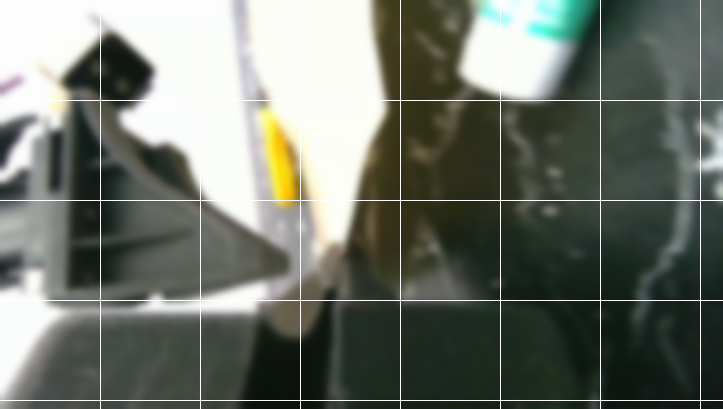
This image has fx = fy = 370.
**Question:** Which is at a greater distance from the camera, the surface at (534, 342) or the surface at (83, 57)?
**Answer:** the surface at (83, 57)

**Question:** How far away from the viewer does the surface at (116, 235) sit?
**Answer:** 17.1 centimeters

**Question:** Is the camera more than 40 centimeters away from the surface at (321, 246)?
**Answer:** no

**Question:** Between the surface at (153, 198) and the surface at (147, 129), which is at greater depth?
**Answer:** the surface at (147, 129)

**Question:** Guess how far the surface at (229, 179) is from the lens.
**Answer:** 55.4 centimeters

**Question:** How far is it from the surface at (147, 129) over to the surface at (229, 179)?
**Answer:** 12.7 centimeters

